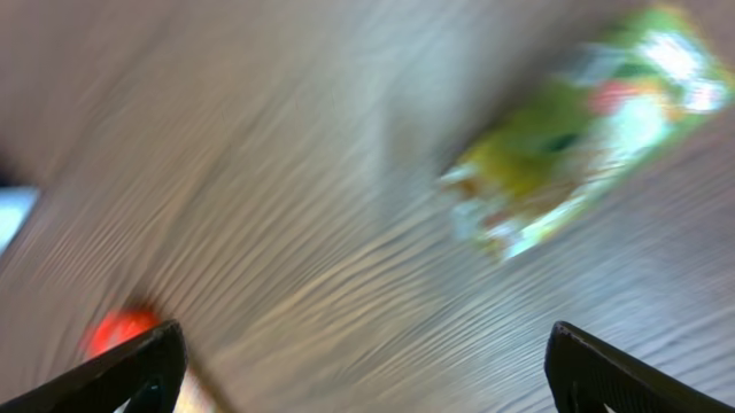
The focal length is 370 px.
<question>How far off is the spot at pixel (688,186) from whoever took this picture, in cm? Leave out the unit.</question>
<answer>21.1</answer>
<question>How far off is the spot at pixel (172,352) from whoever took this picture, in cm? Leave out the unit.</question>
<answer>8.9</answer>
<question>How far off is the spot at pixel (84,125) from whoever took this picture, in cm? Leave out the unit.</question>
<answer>30.1</answer>
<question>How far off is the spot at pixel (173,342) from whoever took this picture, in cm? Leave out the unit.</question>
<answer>9.0</answer>
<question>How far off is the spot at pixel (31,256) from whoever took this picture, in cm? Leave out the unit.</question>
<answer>36.3</answer>
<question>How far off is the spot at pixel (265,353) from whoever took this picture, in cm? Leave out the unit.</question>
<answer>32.6</answer>
